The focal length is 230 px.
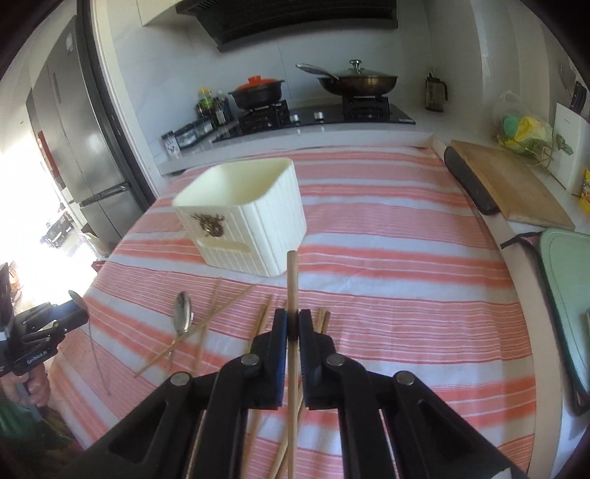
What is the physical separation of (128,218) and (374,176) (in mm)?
1197

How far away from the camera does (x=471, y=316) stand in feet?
0.679

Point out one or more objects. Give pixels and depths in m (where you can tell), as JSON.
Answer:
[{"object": "cloth among crossed chopsticks", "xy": [230, 323], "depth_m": 0.280}, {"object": "green tray", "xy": [564, 294]}, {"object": "cutting board", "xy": [509, 184]}, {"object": "fridge", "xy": [84, 147]}, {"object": "cream utensil box", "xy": [243, 213], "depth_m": 0.243}]

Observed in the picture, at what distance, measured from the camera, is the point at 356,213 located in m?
0.378

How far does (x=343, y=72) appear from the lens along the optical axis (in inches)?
24.54

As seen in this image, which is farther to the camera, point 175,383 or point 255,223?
point 255,223

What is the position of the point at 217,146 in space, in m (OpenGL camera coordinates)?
(-0.265, 0.391, -0.720)

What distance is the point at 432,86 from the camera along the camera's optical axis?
2.192ft

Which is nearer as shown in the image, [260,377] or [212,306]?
[260,377]

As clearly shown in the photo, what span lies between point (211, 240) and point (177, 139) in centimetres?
77.2

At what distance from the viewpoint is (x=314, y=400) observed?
62 millimetres

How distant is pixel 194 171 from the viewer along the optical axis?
2.397ft

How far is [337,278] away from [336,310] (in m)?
0.049

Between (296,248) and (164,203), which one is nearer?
(296,248)

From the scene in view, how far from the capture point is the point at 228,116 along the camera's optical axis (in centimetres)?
105.2

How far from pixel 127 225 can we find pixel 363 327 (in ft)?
4.346

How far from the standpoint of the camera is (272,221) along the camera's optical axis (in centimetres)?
26.8

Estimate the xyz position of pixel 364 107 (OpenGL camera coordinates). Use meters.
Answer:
(0.276, 0.556, -0.692)
